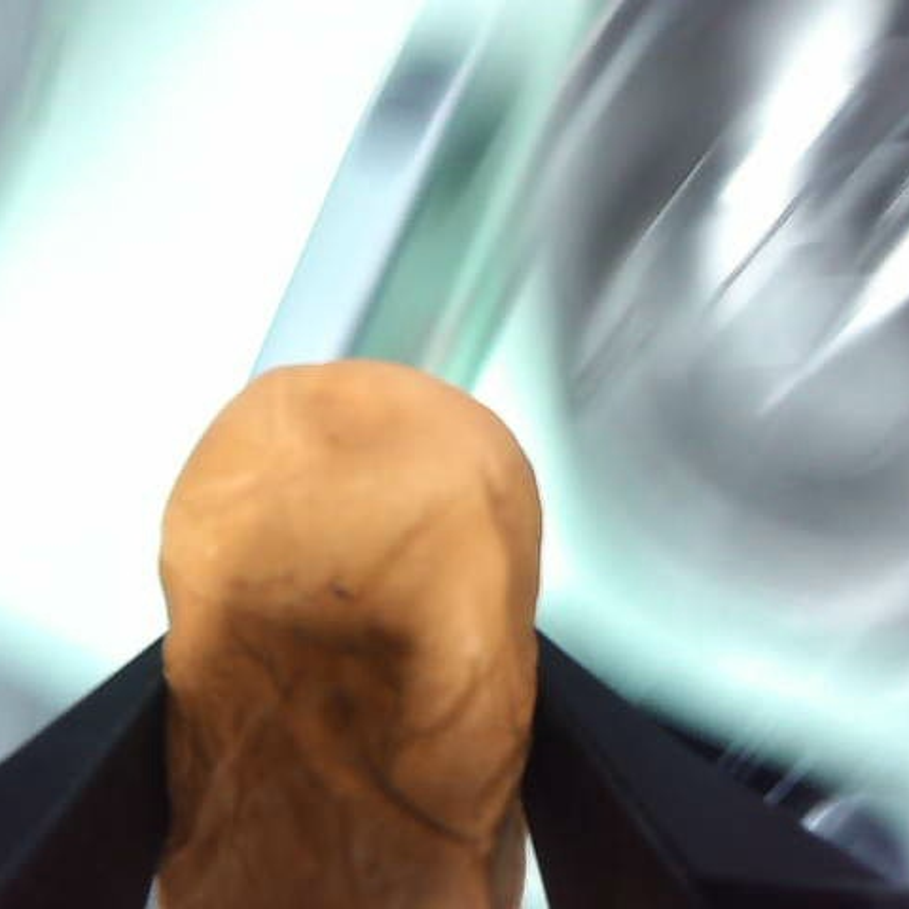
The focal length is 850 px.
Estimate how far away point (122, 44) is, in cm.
28.3
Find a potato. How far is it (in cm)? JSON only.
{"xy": [351, 550], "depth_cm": 8.8}
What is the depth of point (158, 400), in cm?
25.6
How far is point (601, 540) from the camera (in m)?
0.24
